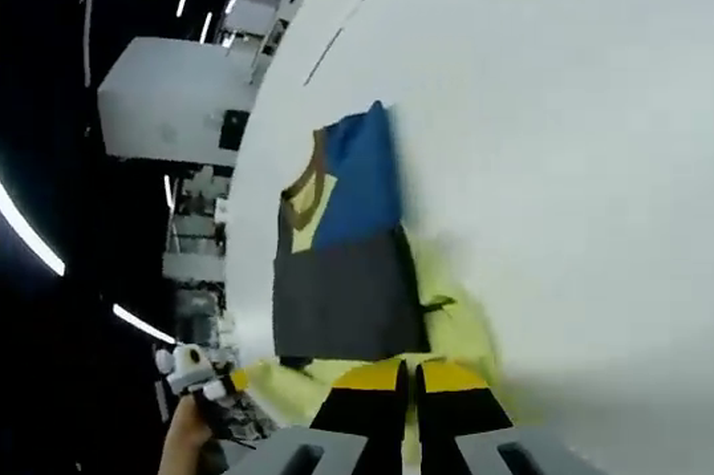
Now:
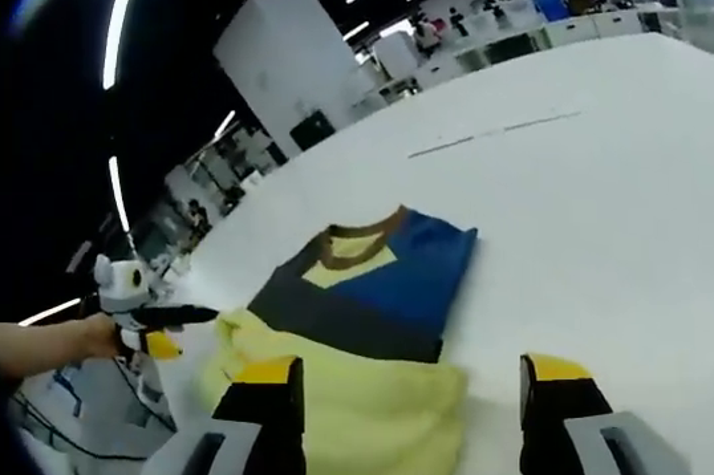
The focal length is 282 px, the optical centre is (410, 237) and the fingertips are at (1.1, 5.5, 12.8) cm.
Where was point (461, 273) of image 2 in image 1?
[389, 152]
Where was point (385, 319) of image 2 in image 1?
[357, 237]
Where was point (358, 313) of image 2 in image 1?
[341, 249]
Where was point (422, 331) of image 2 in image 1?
[386, 227]
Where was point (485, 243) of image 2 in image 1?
[393, 108]
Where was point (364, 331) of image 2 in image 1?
[351, 261]
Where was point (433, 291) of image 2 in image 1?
[374, 183]
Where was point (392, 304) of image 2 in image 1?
[355, 220]
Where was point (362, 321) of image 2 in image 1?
[345, 253]
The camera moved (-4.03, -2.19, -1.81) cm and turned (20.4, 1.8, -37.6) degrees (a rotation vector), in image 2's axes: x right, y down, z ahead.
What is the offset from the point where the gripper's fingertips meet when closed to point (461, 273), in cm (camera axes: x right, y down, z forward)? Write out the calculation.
Same point in image 1: (389, 152)
Lens distortion: small
With the camera's turn undone = (389, 152) rotated by (-20.4, -1.8, 37.6) degrees = (404, 250)
Parallax in x = 404 - 461 = -57 px
Pixels from centre = 404 - 410 = -6 px
Depth = (focal length * move right - pixels from centre * move ahead) / parallax = (282 * (-4.03) - (-6) * (-1.81)) / (-57) = (-1136.46 - 10.86) / (-57) = -1147.32 / (-57) = 20.1 cm
Right of the camera = (x - centre x) * depth / focal length = (461 - 410) * 20.1 / 282 = 3.6 cm
Down from the camera = (y - centre y) * depth / focal length = (273 - 237) * 20.1 / 282 = 2.6 cm
Offset = (right, down, depth) - fingertips = (3.6, 2.6, 20.1) - (1.1, 5.5, 12.8) = (2.5, -2.9, 7.3) cm
Between the fingers? no
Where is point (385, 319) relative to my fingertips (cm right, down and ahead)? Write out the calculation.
Same point in image 1: (357, 237)
Lens distortion: small
With the camera's turn undone = (357, 237) rotated by (-20.4, -1.8, 37.6) degrees = (325, 296)
Parallax in x = 325 - 385 = -60 px
Pixels from centre = 325 - 410 = -85 px
Depth = (focal length * move right - pixels from centre * move ahead) / parallax = (282 * (-4.03) - (-85) * (-1.81)) / (-60) = (-1136.46 - 153.85) / (-60) = -1290.31 / (-60) = 21.5 cm
Right of the camera: about -2.0 cm
Down from the camera: about 6.4 cm
Offset = (right, down, depth) - fingertips = (-2.0, 6.4, 21.5) - (1.1, 5.5, 12.8) = (-3.1, 0.9, 8.7) cm
Between the fingers? no
